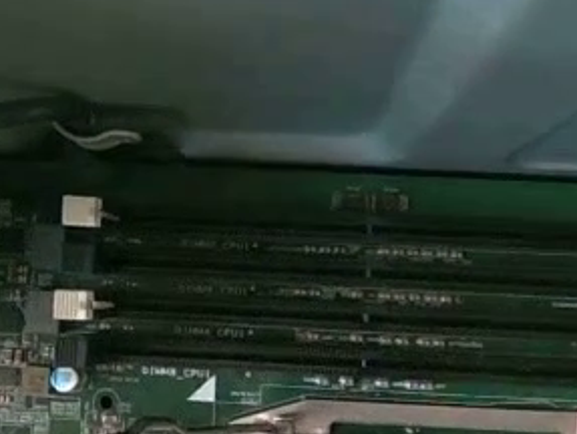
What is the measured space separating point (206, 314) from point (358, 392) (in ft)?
0.130

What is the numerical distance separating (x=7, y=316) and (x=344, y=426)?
8.3 cm

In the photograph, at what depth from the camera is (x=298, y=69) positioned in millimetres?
130

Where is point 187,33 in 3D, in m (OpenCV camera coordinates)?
(-0.014, -0.026, 0.116)

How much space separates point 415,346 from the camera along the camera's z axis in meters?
0.183

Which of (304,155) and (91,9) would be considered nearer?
(91,9)

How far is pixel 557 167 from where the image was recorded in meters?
0.182

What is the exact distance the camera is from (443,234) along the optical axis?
0.608ft

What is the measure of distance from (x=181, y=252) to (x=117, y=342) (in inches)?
1.02

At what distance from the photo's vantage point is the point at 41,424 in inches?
7.27

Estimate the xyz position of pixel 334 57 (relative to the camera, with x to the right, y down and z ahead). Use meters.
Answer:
(0.007, -0.024, 0.122)

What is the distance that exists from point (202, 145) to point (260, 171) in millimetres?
15

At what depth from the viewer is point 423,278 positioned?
0.604 feet

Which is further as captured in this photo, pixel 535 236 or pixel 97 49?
pixel 535 236

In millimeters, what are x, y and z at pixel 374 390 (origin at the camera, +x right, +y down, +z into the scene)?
(20, 40, 183)

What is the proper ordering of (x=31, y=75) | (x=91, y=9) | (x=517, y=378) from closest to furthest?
1. (x=91, y=9)
2. (x=31, y=75)
3. (x=517, y=378)

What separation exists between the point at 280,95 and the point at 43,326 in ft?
0.259

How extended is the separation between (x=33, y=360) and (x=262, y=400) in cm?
5.5

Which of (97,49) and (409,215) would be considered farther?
(409,215)

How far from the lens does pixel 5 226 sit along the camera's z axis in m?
0.189

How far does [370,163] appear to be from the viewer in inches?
7.36

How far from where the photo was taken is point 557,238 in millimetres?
185

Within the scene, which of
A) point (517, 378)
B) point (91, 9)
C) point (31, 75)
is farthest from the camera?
point (517, 378)
